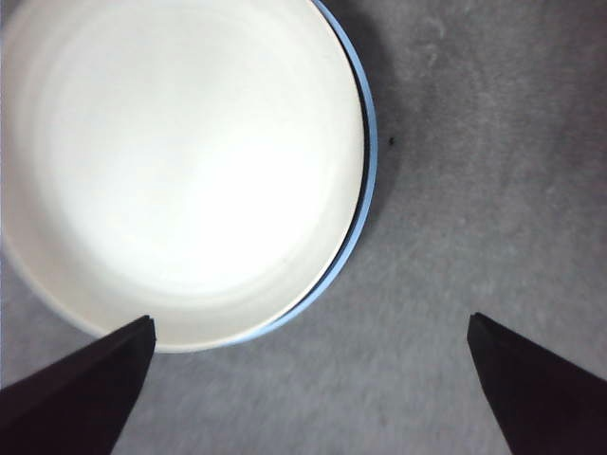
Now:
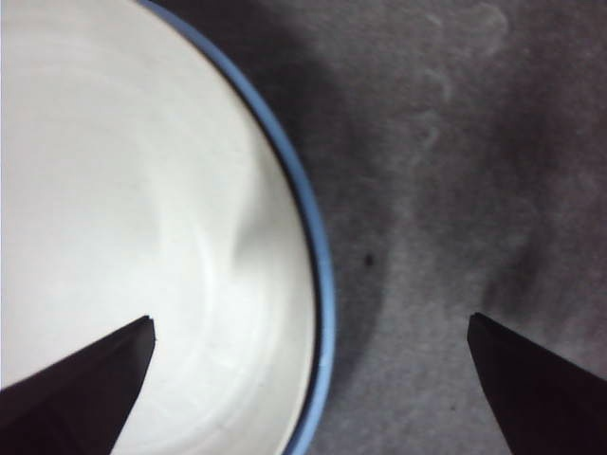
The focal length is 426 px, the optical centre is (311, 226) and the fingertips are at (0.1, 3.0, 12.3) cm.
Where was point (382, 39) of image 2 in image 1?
[403, 1]
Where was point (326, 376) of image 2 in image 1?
[365, 208]
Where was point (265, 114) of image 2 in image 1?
[340, 32]
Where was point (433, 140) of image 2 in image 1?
[434, 61]
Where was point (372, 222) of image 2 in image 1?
[394, 115]
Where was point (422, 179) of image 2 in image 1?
[426, 86]
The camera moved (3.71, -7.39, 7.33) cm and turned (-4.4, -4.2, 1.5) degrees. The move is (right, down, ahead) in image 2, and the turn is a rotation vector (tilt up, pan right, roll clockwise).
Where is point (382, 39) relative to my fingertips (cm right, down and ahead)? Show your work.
Match in image 1: (403, 1)
Lens distortion: small
Without the rotation = (403, 1) rotated by (4.4, 4.2, -1.5) degrees = (435, -51)
Shift in y = -51 - 39 = -90 px
Pixels from centre = -51 - 226 = -277 px
Depth = (focal length · move down - pixels from centre · move ahead) / shift = (426 · (-7.39) - (-277) · 7.33) / (-90) = (-3148.14 - (-2030.41)) / (-90) = -1117.73 / (-90) = 12.4 cm
Right of the camera = (x - centre x) · depth / focal length = (382 - 311) · 12.4 / 426 = 2.1 cm
Down from the camera = (y - centre y) · depth / focal length = (39 - 226) · 12.4 / 426 = -5.4 cm
From the fingertips = (right, down, depth) - fingertips = (2.1, -5.4, 12.4) - (0.1, 3.0, 12.3) = (2.0, -8.4, 0.1) cm
If I closed now, would that point be between the fingertips? no
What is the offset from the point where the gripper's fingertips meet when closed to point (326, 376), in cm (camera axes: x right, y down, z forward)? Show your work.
Match in image 1: (365, 208)
Lens distortion: small
Without the rotation = (365, 208) rotated by (4.4, 4.2, -1.5) degrees = (397, 173)
Shift in y = 173 - 376 = -203 px
Pixels from centre = 173 - 226 = -53 px
Depth = (focal length · move down - pixels from centre · move ahead) / shift = (426 · (-7.39) - (-53) · 7.33) / (-203) = (-3148.14 - (-388.49)) / (-203) = -2759.65 / (-203) = 13.6 cm
Right of the camera = (x - centre x) · depth / focal length = (326 - 311) · 13.6 / 426 = 0.5 cm
Down from the camera = (y - centre y) · depth / focal length = (376 - 226) · 13.6 / 426 = 4.8 cm
From the fingertips = (right, down, depth) - fingertips = (0.5, 4.8, 13.6) - (0.1, 3.0, 12.3) = (0.4, 1.8, 1.3) cm
If I closed now, would that point be between the fingertips? no
